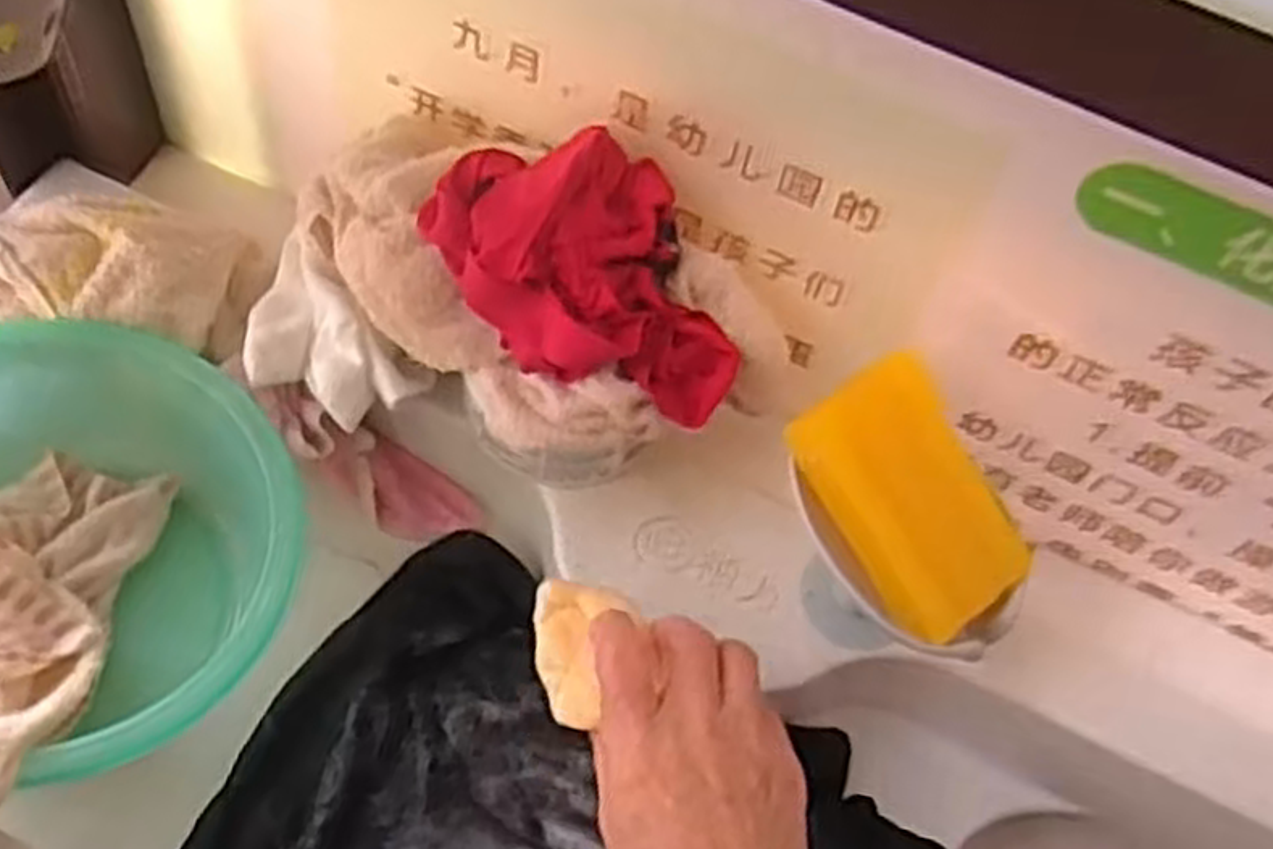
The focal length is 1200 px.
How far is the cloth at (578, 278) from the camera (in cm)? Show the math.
Edge pixels: (504, 151), (686, 429)
Real span ≈ 13.2 cm
Apparent span = sqrt((686 - 504)^2 + (429 - 151)^2) = 332 px
Depth = focal length * real span / apparent span = 1200 * 13.2 / 332 = 47.7 cm
